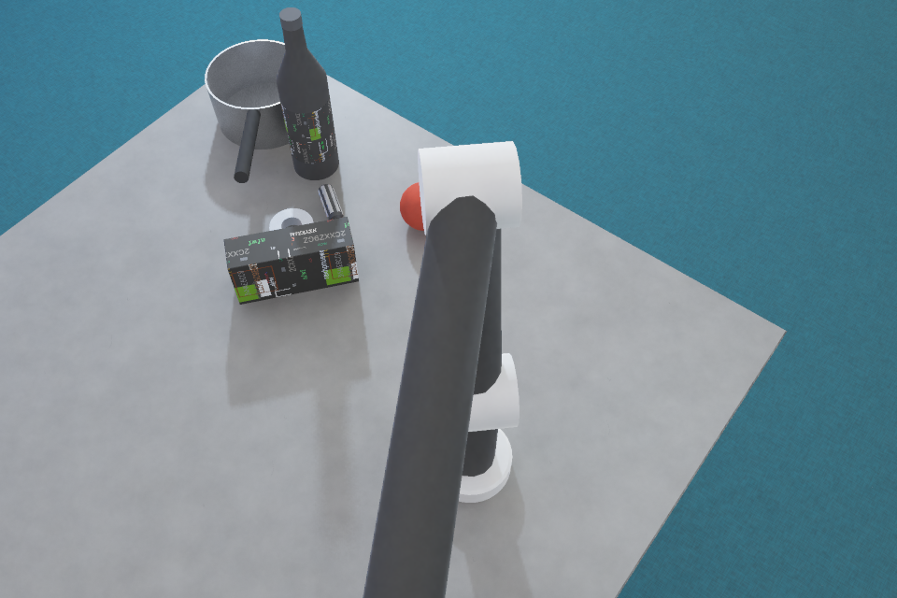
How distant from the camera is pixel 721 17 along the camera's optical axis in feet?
8.708

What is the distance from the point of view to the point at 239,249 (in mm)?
1232

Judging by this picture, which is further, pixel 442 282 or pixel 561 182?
pixel 561 182

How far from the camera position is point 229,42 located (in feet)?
8.457

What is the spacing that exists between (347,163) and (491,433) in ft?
2.039

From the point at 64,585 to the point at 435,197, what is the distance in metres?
0.690

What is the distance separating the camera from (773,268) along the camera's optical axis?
211.6 cm

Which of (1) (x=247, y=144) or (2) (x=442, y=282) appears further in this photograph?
(1) (x=247, y=144)

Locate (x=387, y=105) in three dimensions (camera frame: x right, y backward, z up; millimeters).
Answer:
(-173, -2431, 547)

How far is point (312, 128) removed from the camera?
4.368 feet

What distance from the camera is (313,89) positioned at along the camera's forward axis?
4.183 feet

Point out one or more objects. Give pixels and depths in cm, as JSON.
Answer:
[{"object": "box", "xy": [291, 260], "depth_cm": 123.1}, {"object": "pot", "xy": [248, 87], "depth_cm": 154.6}]

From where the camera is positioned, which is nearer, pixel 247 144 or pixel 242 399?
pixel 242 399

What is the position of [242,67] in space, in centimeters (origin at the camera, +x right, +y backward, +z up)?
(-36.2, -151.2, 40.6)

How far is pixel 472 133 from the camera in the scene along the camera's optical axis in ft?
7.778

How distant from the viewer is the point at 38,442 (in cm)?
116.1

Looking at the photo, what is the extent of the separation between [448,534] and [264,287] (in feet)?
2.202

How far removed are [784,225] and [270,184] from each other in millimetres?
1383
